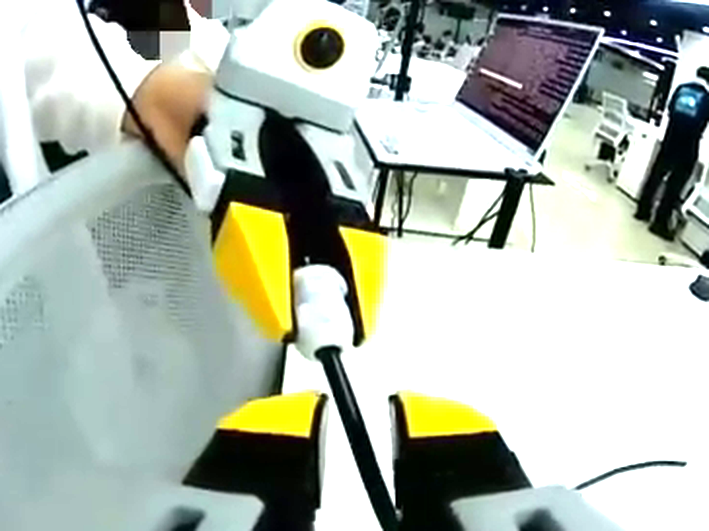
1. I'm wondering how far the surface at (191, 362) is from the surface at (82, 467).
12.2cm
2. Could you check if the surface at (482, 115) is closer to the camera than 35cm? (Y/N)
N
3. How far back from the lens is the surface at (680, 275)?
68.4cm
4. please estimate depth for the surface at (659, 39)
392.8cm
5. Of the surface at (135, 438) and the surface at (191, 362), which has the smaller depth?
the surface at (135, 438)
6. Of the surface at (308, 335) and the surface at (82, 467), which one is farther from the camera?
the surface at (82, 467)
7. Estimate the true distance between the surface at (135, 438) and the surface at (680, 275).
95.9cm
